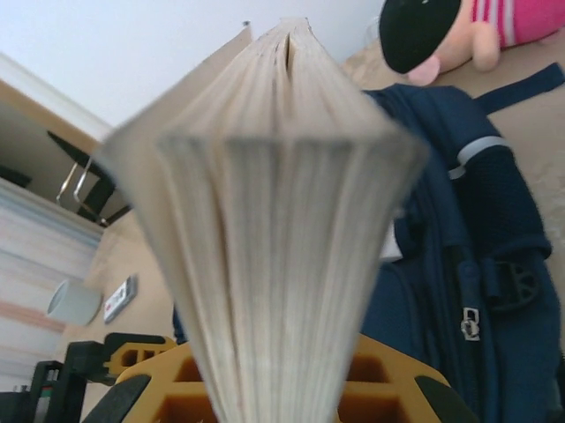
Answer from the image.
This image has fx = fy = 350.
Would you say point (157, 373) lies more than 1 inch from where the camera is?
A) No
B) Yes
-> B
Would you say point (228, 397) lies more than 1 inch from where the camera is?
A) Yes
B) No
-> A
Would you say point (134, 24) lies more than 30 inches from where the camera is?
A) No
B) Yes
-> A
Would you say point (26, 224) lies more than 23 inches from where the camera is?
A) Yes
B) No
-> A
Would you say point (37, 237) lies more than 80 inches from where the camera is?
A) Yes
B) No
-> B
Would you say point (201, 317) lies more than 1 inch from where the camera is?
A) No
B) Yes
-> B
